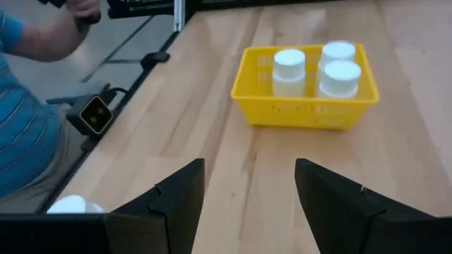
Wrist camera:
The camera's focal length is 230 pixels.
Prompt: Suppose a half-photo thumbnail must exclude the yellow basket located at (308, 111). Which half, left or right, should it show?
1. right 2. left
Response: 2

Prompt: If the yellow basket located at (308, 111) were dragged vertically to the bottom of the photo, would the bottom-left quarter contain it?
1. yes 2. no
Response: 2

